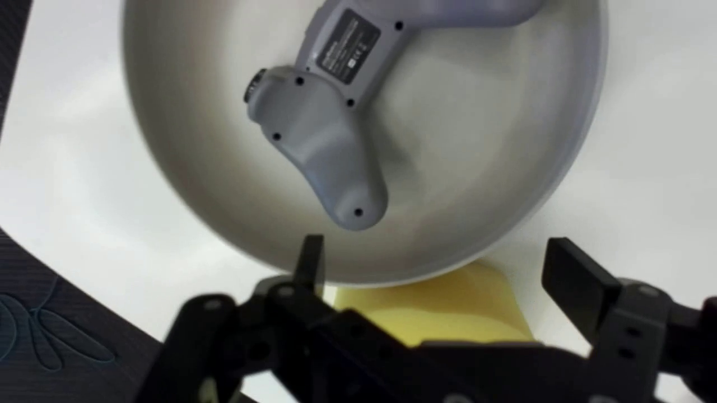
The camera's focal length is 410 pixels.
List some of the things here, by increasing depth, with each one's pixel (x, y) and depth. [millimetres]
gray game controller: [311, 110], 205 mm
yellow sponge: [475, 302], 233 mm
gray bowl: [471, 131], 240 mm

